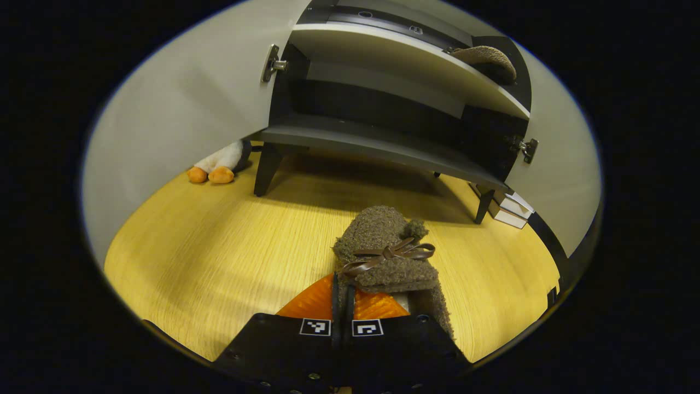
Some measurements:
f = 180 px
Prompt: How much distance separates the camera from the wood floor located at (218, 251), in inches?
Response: roughly 6.2 in

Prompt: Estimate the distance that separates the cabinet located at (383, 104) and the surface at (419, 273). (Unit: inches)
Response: roughly 18.5 in

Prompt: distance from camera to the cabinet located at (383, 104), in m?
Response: roughly 0.409 m

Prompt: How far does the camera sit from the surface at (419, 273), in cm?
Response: roughly 10.1 cm

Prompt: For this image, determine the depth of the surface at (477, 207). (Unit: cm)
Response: roughly 37.1 cm

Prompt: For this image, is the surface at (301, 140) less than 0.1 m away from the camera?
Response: no

